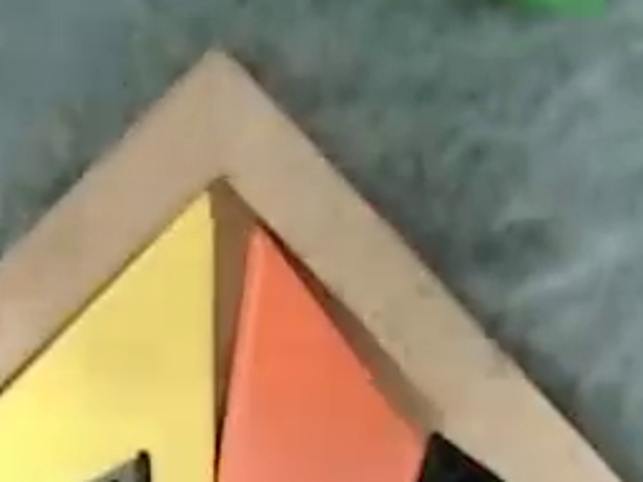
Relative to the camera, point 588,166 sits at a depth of 136 millimetres.
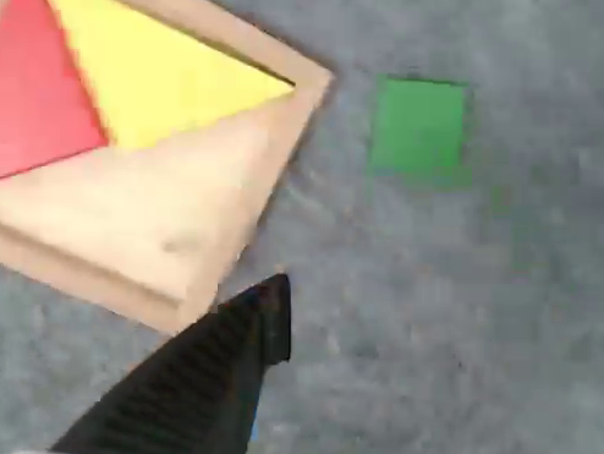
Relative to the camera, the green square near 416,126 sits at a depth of 222 millimetres.
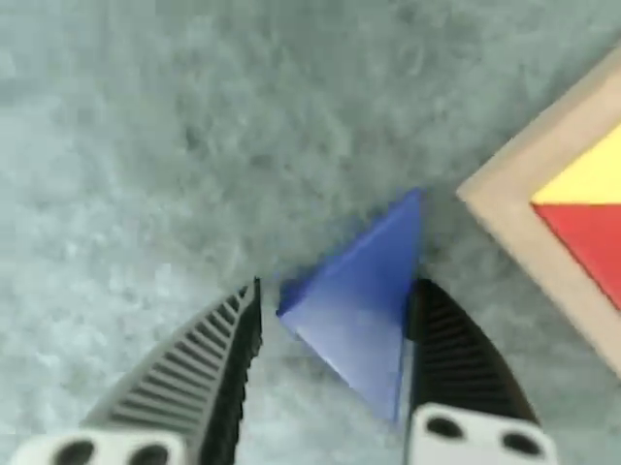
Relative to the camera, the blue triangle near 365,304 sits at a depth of 106 millimetres.
